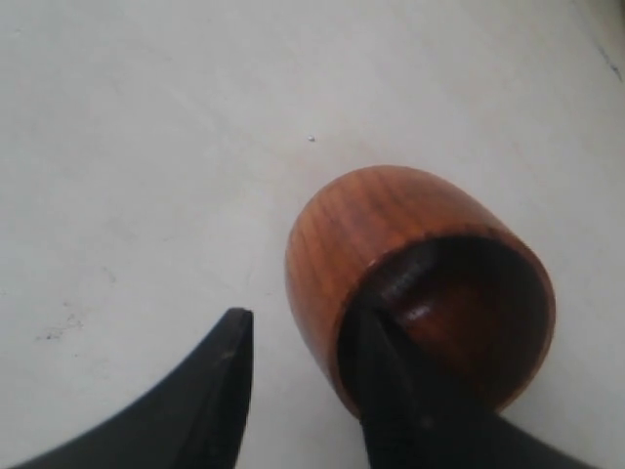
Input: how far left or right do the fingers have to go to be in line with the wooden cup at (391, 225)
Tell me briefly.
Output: Looks like 22 millimeters to the right.
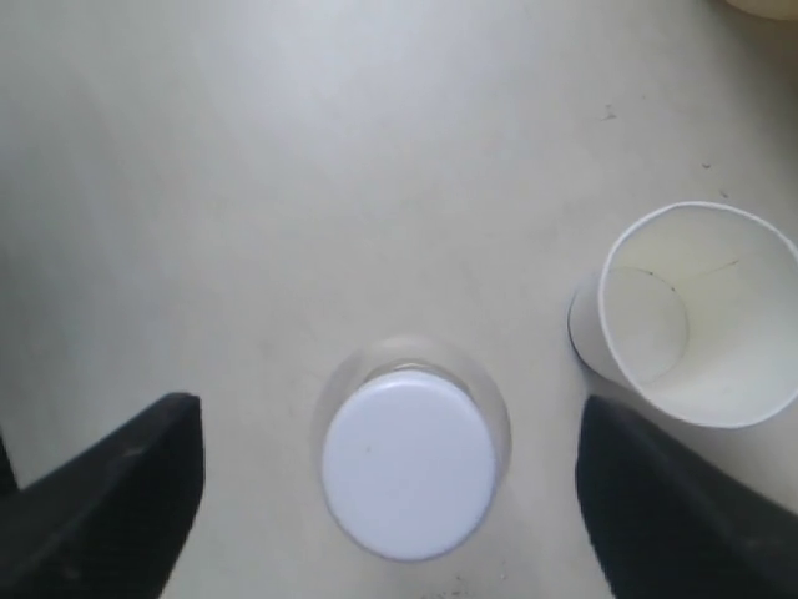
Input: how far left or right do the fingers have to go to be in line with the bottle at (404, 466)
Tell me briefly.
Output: Looks like 2 millimeters to the right.
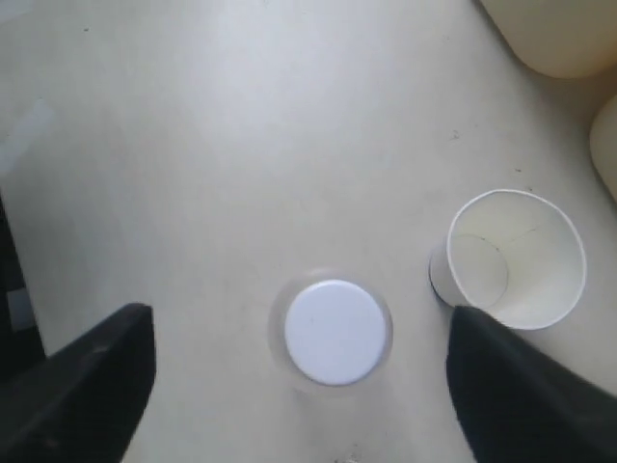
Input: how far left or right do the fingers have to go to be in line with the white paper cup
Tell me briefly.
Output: Looks like 143 millimeters to the right.
